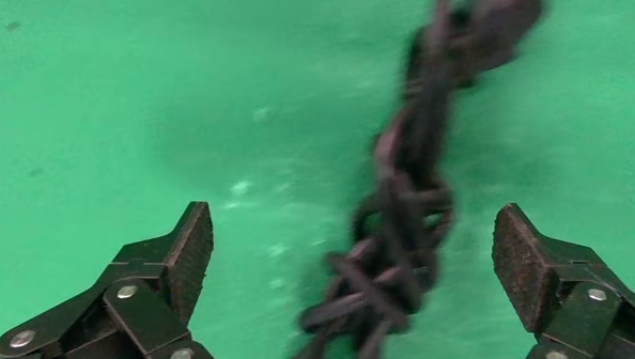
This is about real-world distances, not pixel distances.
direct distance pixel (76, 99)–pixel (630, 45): 21.4 cm.
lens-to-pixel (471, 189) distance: 18.6 cm.
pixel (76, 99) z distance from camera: 18.8 cm.
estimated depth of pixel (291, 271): 19.8 cm.
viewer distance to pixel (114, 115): 18.9 cm.
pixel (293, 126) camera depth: 18.6 cm.
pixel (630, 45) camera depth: 17.2 cm.
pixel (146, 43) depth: 18.2 cm.
